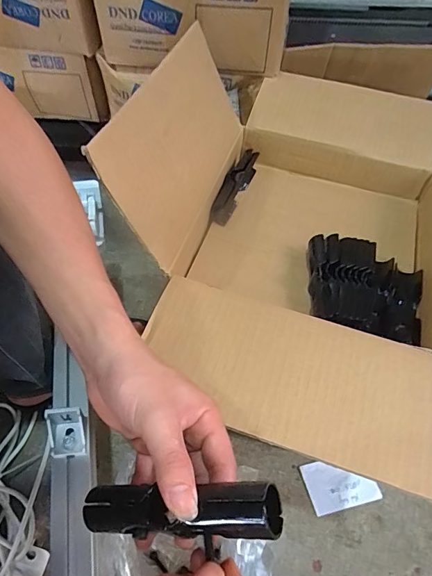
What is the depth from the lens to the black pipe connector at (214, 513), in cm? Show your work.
Edges: (82, 511), (282, 511)
Physical span parallel to the image plane ≈ 12.5 cm
Apparent span = 282 − 82 = 200 px
Focal length ≈ 410 px
Distance = focal length × physical span / apparent span = 410 × 12.5 / 200 = 25.6 cm
